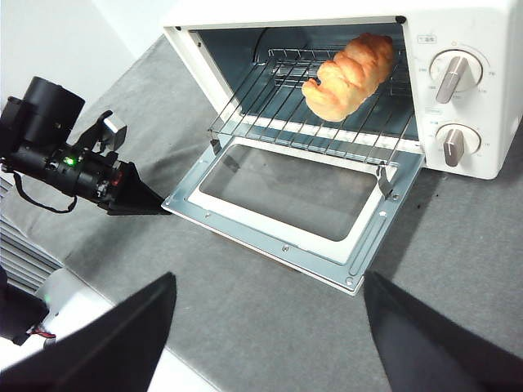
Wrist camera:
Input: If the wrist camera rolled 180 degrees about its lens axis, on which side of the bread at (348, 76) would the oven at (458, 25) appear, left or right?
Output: Left.
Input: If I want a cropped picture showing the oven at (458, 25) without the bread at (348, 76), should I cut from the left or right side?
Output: Left.
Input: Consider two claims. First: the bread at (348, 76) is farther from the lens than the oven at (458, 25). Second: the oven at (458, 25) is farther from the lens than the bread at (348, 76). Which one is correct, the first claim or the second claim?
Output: The first claim.
